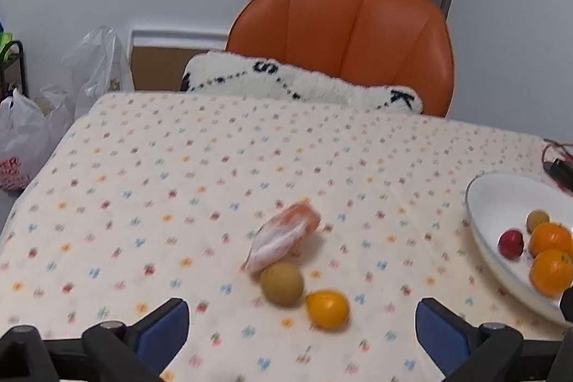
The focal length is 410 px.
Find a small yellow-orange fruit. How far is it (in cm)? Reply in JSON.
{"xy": [327, 310], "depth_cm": 23.8}
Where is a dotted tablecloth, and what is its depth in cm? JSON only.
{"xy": [146, 193], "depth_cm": 31.8}
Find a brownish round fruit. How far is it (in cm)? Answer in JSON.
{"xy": [282, 283], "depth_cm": 24.5}
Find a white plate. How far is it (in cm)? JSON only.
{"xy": [494, 198], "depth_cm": 37.2}
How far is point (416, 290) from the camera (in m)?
0.287
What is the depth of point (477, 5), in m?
1.457
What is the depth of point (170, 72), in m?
1.536
